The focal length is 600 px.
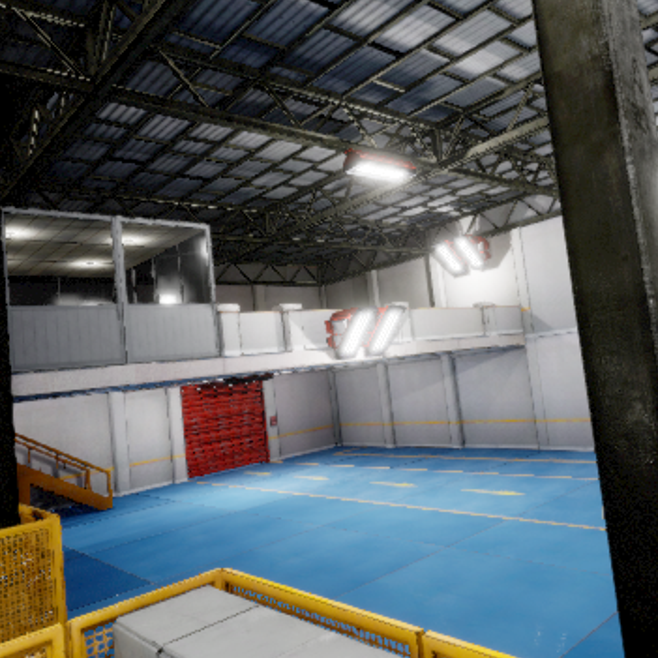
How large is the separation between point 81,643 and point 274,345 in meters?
11.0

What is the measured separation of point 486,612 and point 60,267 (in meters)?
13.6

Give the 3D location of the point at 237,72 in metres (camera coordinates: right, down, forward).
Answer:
(-1.55, -4.56, 10.82)

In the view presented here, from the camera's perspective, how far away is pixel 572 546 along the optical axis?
1024 centimetres

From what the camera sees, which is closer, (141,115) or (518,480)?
(141,115)

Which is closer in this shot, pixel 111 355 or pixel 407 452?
pixel 111 355

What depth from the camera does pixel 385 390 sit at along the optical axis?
2692 cm

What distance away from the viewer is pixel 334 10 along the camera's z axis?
925cm

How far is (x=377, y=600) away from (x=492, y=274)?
1531 centimetres

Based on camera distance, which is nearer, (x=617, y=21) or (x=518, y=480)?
(x=617, y=21)

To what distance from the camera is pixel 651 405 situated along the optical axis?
2.73 metres

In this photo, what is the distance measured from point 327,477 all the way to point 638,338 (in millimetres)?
19360

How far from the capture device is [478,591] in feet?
29.5

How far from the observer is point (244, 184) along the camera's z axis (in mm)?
17302

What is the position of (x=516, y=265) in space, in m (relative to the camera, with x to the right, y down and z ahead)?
(6.88, -2.34, 20.99)

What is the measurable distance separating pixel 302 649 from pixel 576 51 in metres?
3.35

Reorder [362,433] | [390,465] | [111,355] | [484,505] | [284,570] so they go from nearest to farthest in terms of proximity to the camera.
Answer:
[284,570]
[111,355]
[484,505]
[390,465]
[362,433]

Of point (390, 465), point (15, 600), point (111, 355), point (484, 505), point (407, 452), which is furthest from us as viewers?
point (407, 452)

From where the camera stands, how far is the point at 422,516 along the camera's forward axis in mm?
13953

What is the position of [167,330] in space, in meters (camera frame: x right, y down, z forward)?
(-3.26, 0.01, 13.19)

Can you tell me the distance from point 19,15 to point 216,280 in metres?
18.4

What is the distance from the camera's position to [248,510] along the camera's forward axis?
17.6m

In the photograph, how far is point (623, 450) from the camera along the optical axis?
9.38ft
